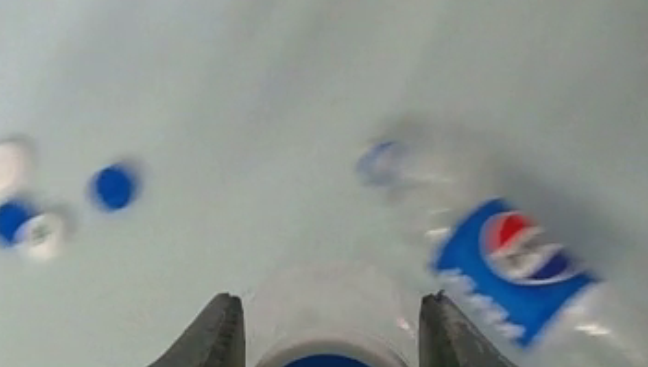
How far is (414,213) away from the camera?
0.494 meters

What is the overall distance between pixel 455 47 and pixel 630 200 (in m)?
0.163

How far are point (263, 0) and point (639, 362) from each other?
0.375m

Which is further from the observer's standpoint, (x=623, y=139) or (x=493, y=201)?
(x=623, y=139)

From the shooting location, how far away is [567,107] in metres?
0.525

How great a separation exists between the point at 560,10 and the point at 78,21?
0.372 m

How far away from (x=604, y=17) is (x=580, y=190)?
5.38 inches

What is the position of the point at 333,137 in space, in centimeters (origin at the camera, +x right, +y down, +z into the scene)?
(0.7, -3.1, 54.9)

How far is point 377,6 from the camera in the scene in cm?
59.4

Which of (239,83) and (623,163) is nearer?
(623,163)

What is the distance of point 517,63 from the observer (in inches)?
21.56

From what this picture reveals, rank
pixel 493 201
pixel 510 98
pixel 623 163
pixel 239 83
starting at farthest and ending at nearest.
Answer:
pixel 239 83, pixel 510 98, pixel 623 163, pixel 493 201

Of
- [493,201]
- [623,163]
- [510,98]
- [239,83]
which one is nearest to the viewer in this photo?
[493,201]

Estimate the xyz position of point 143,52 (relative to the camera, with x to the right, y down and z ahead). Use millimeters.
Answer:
(-138, -100, 616)

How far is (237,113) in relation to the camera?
57.4 cm

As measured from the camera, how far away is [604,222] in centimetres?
48.4

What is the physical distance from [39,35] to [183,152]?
0.586 feet

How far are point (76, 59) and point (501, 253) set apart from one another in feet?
1.226

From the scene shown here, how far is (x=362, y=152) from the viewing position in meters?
0.539

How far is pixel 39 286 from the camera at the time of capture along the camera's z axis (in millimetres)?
539

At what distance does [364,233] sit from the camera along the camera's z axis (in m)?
0.511

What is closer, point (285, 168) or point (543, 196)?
point (543, 196)

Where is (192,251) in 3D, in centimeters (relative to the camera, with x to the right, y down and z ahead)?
(-8.7, 4.6, 52.9)
